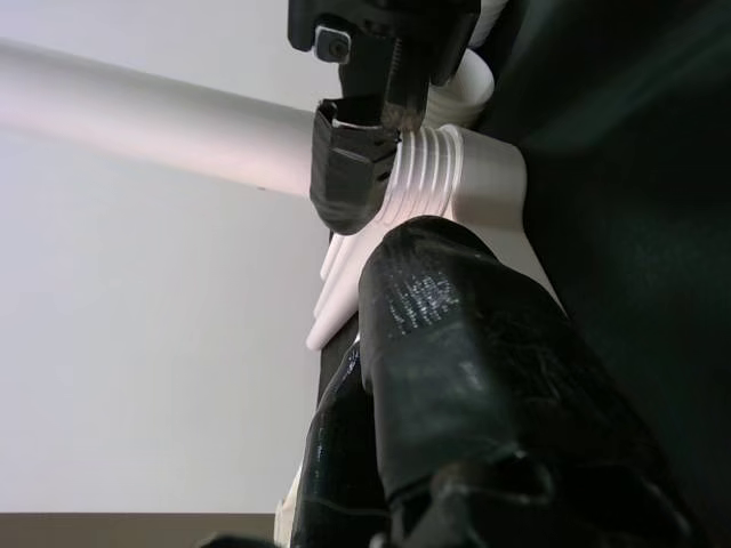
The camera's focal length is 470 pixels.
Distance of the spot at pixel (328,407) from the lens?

From the viewpoint of this photo, the spot at pixel (328,407) is 8.1 centimetres away.

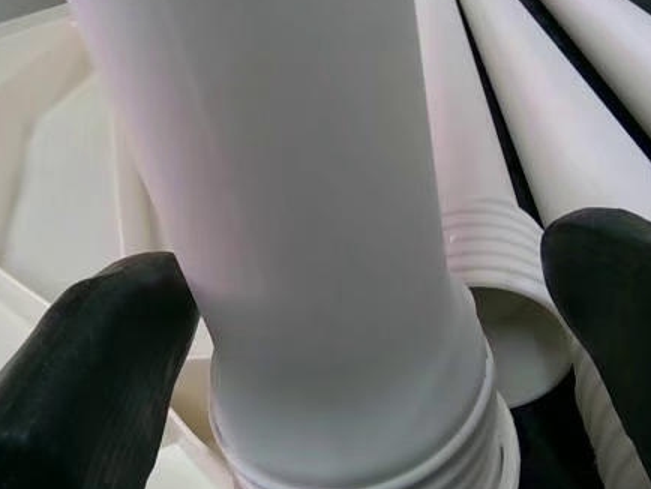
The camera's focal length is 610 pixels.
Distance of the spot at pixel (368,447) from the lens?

From the viewpoint of this photo, the spot at pixel (368,447) is 8.1 centimetres away.

